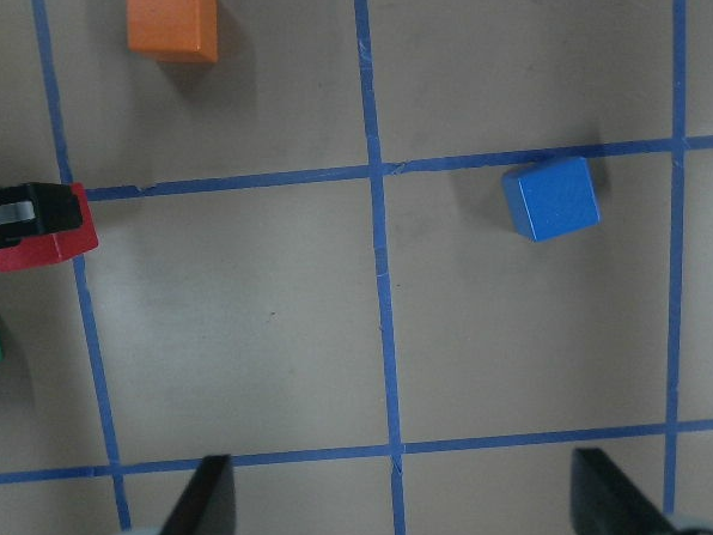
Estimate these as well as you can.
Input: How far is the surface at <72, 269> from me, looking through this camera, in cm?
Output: The surface at <72, 269> sits about 44.8 cm away.
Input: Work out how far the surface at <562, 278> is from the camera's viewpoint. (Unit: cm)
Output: Close to 45.0 cm.
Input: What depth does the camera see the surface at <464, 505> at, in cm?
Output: I'd say 49.0 cm.
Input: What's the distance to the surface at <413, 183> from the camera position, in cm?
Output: Somewhere near 43.6 cm.
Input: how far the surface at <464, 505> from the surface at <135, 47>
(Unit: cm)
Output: About 44.9 cm, straight-line.
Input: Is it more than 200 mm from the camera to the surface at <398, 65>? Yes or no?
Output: yes
